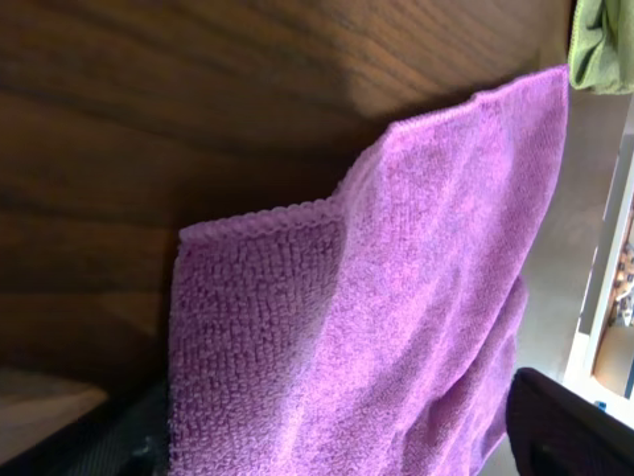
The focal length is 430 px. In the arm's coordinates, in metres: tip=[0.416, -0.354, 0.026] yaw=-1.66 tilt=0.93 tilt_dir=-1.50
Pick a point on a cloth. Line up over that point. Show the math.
Cloth: pixel (411, 304)
Spot straight below the gripper: (290, 370)
Gap right in the image ≈ 0.079 m
Gap up in the image ≈ -0.018 m (measured parallel to the ground, though from here the point appears above the landing spot)
Image right, in the arm's axes = (cos(yaw), sin(yaw)) = (cos(-1.66), sin(-1.66)) = (-0.089, -0.996)
Image up, in the arm's axes = (-sin(yaw), cos(yaw)) = (0.996, -0.089)
Move = gap right × image right + gap up × image up = 0.079 × (-0.089, -0.996) + (-0.018) × (0.996, -0.089) = (-0.025, -0.077) m
Goal = tip + move = (0.416, -0.354) + (-0.025, -0.077) = (0.391, -0.431) m
Distance to move = √((-0.025)² + (-0.077)²) = 0.081 m
Already lined up (within 0.02 m)? 0.081 ≥ 0.02, so no
